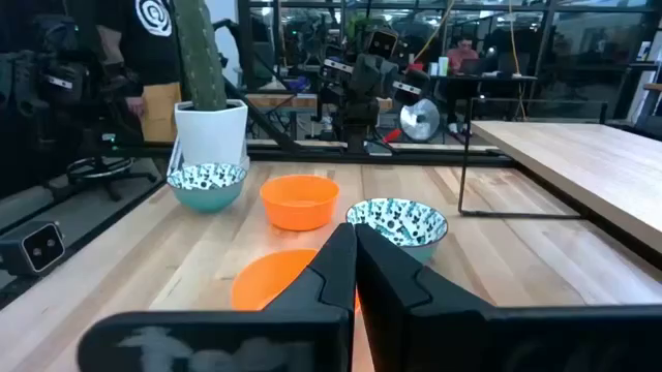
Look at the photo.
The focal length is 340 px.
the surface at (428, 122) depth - 356.2 centimeters
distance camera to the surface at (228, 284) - 37.1 centimeters
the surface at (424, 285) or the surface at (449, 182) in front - The surface at (424, 285)
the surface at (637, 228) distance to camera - 21.7 centimeters
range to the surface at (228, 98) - 72.6 centimeters
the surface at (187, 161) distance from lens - 65.4 centimeters
